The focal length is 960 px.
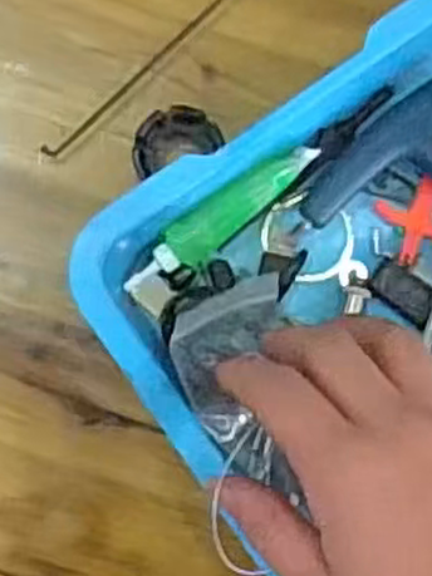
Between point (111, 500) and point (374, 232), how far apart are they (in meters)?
0.17

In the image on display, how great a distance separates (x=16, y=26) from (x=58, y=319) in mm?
132

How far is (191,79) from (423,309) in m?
0.14

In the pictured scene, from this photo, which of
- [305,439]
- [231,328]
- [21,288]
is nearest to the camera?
[305,439]

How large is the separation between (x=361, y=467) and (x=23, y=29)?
25.8 centimetres

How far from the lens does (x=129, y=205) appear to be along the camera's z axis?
1.250 feet

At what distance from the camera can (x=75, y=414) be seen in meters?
0.42

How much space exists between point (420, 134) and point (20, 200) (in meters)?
0.17

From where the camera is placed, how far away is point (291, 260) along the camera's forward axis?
41.6 centimetres

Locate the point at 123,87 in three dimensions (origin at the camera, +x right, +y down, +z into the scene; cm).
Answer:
(-4.1, -8.8, 43.3)

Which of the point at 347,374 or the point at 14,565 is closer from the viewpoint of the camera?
the point at 347,374

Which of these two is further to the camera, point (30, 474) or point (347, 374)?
point (30, 474)

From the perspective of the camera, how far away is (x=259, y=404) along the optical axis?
32.6cm

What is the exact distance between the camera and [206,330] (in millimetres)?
374

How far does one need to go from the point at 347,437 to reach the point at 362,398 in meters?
0.02

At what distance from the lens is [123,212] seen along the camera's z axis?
1.249 feet

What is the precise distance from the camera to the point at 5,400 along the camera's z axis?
424mm

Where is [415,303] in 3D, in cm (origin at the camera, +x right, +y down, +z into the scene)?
(8.5, 0.7, 41.6)

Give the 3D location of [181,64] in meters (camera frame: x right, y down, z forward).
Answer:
(-0.016, -0.098, 0.436)

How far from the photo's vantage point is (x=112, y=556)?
42.3cm

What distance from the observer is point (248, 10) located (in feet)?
1.45

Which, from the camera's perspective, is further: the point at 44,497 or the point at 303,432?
the point at 44,497

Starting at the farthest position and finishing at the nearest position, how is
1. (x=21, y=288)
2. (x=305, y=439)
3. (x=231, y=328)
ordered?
(x=21, y=288) > (x=231, y=328) > (x=305, y=439)
